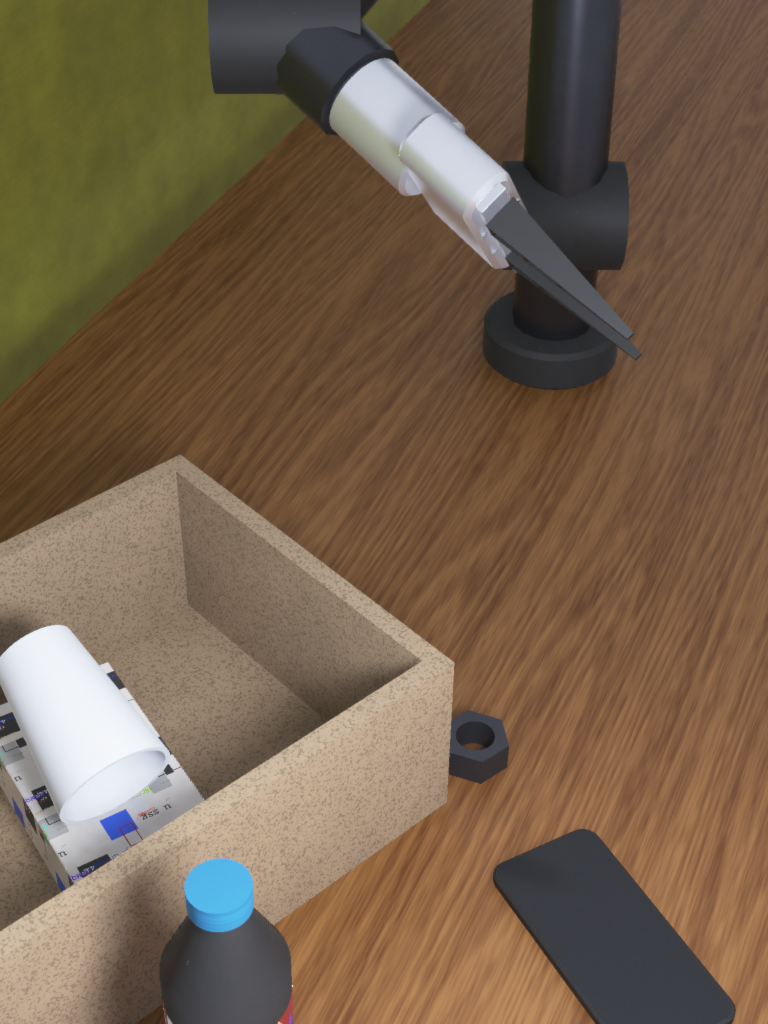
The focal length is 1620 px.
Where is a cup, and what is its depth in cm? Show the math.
Pixel: (78, 725)
Edges: (37, 630), (124, 803)
Span in pixels = sqrt((124 - 37)^2 + (803 - 630)^2) = 194 px
Actual span ≈ 11.2 cm
Distance = focal length * actual span / span in pixels = 1620 * 11.2 / 194 = 93.5 cm
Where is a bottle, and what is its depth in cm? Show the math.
Pixel: (225, 955)
Edges: (169, 941), (285, 941)
Span in pixels = 285 - 169 = 116 px
Actual span ≈ 5.3 cm
Distance = focal length * actual span / span in pixels = 1620 * 5.3 / 116 = 74.0 cm
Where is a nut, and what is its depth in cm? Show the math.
Pixel: (480, 734)
Edges: (477, 782), (481, 714)
Span in pixels = sqrt((481 - 477)^2 + (782 - 714)^2) = 68 px
Actual span ≈ 4.4 cm
Distance = focal length * actual span / span in pixels = 1620 * 4.4 / 68 = 104.8 cm
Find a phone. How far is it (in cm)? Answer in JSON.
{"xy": [608, 936], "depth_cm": 91.1}
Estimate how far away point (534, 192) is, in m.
1.254
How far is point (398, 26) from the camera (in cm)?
216.5
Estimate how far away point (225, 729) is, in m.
1.037
